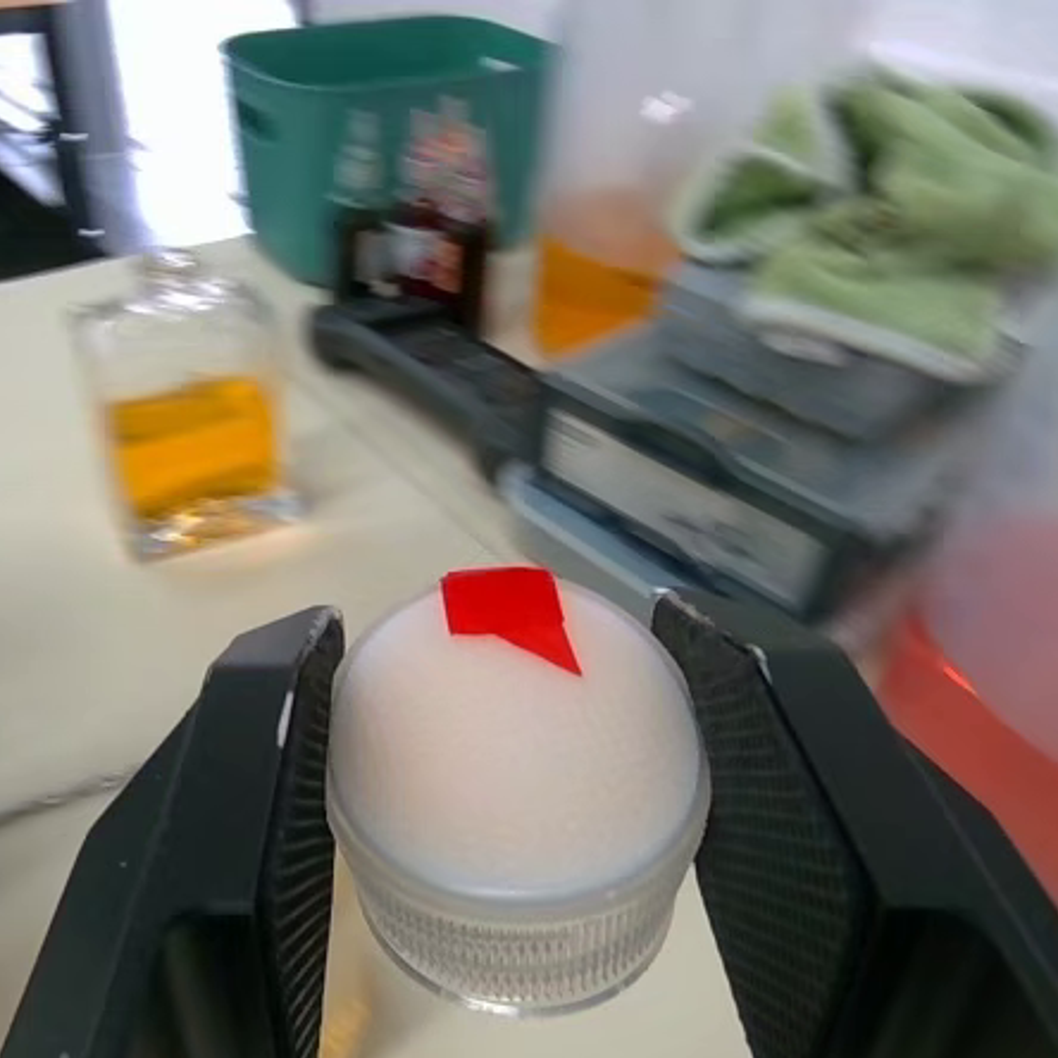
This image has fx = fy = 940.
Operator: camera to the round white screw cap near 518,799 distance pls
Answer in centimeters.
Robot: 7.9 cm from the camera.
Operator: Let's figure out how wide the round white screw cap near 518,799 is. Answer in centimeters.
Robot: My estimate is 3.3 cm.
